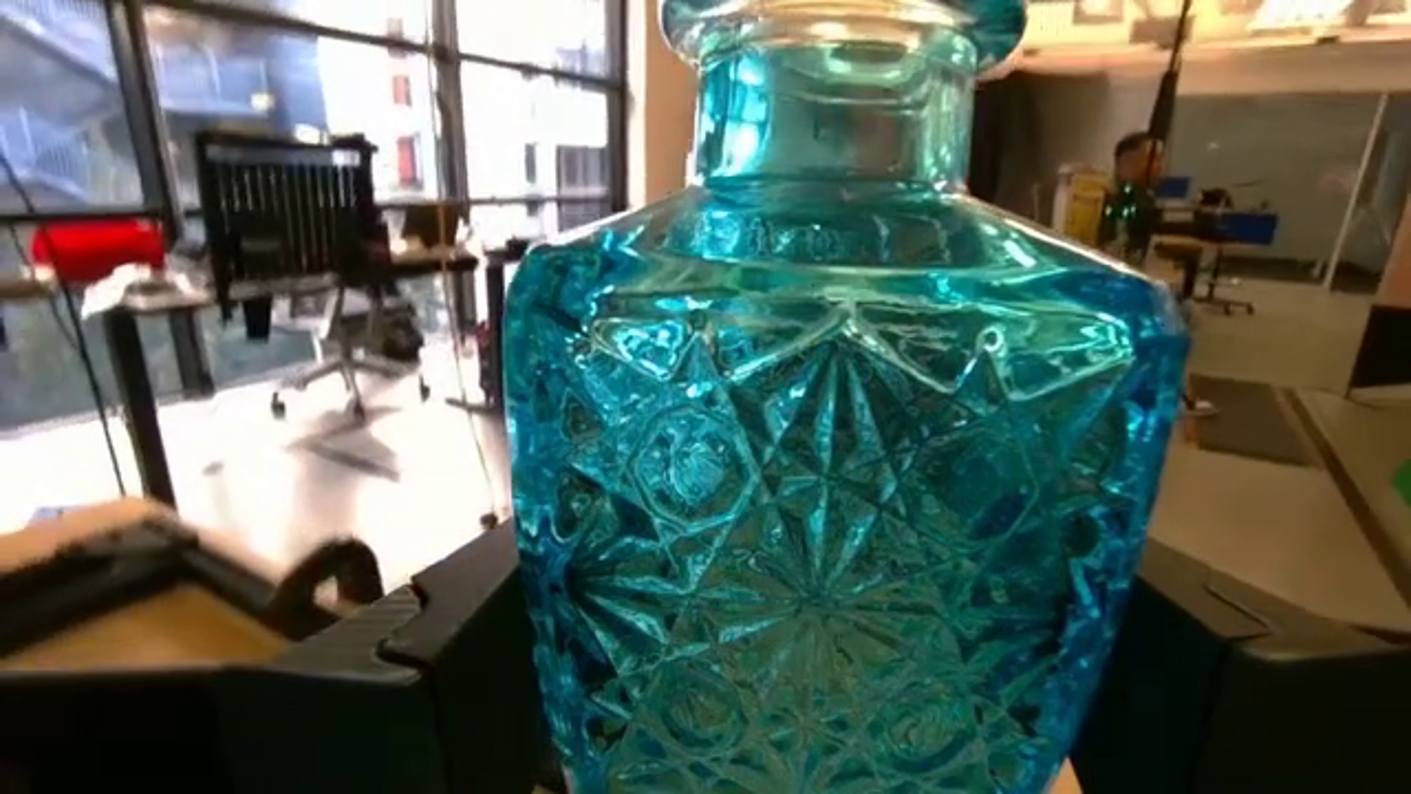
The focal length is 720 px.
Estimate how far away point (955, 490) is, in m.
0.07
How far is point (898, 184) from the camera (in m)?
0.08
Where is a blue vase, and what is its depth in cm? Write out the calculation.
Pixel: (845, 382)
Edges: (508, 397), (1178, 397)
Apparent size = 1178 − 508 = 670 px
Actual size ≈ 6.7 cm
Distance from the camera = focal length × actual size ÷ apparent size = 720 × 6.7 ÷ 670 = 7.2 cm
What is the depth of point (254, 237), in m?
1.89
